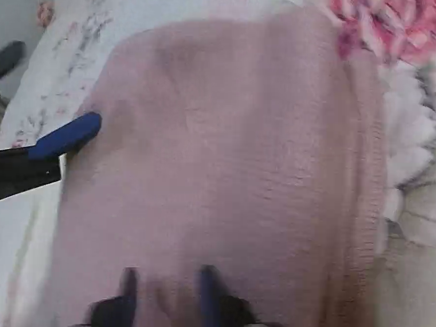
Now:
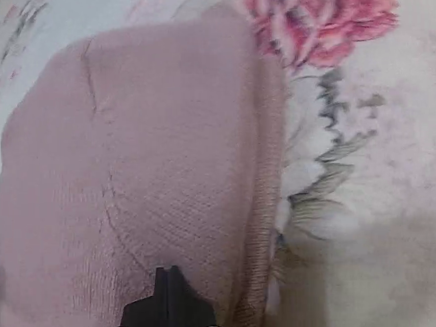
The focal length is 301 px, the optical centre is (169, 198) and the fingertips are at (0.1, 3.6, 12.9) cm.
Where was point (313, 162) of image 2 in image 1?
[421, 149]
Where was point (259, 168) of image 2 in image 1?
[362, 158]
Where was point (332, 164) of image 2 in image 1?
out of view
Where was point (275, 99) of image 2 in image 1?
[372, 92]
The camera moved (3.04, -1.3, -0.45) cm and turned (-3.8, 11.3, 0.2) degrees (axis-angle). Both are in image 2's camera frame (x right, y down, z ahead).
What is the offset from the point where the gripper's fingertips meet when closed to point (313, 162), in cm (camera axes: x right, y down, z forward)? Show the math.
In image 1: (421, 149)
Lens distortion: too large to triangulate
Depth by eye ≈ 12.7 cm
Right of the camera ≈ 6.6 cm
Down from the camera ≈ -1.6 cm
From the fingertips = (right, down, depth) − fingertips = (6.6, -1.6, 12.7) − (0.1, 3.6, 12.9) = (6.5, -5.2, -0.2) cm
Between the fingers? no
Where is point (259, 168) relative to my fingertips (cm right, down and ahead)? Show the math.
In image 1: (362, 158)
Lens distortion: too large to triangulate
Depth by eye ≈ 13.5 cm
Right of the camera ≈ 4.2 cm
Down from the camera ≈ -1.4 cm
From the fingertips = (right, down, depth) − fingertips = (4.2, -1.4, 13.5) − (0.1, 3.6, 12.9) = (4.1, -5.0, 0.6) cm
Between the fingers? no
